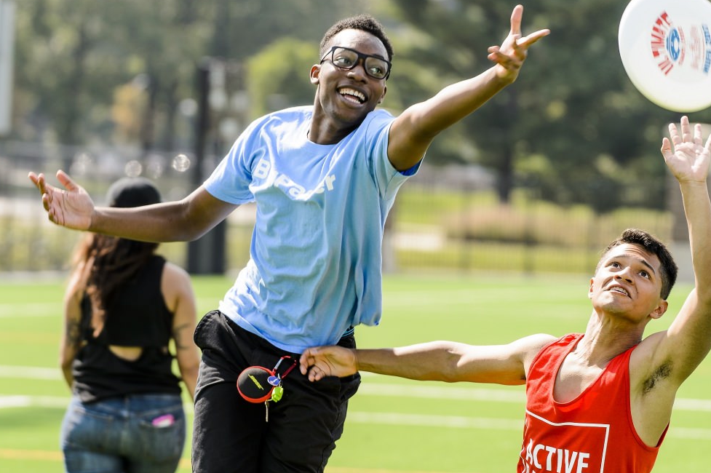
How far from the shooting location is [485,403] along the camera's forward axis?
23500mm

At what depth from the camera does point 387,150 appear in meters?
8.92

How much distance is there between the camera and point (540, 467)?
911 cm

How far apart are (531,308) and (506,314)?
3003 millimetres

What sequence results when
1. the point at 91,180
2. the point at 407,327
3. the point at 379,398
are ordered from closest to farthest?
the point at 379,398, the point at 407,327, the point at 91,180

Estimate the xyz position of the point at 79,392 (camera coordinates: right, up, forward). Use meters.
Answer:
(-1.35, -0.77, 12.10)

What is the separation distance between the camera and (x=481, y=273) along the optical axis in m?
66.4

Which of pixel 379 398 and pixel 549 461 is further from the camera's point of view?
pixel 379 398

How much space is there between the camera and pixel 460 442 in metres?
19.8

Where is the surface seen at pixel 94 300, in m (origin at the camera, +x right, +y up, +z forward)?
(-1.29, -0.31, 12.15)

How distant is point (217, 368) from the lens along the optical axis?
32.3 feet

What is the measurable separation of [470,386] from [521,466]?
1603 cm

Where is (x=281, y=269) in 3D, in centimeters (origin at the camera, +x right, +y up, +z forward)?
(-29, -13, 955)

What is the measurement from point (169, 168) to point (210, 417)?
165 ft

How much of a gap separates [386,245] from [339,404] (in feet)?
163

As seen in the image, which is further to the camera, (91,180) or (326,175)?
(91,180)

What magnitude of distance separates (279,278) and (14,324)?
24101mm

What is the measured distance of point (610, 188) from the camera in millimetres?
71384

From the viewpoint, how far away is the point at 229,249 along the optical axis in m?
59.1

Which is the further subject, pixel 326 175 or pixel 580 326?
pixel 580 326

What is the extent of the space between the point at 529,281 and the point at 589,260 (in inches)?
471

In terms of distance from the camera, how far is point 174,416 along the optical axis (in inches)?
475

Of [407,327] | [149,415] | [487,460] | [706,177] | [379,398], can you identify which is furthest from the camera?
[407,327]
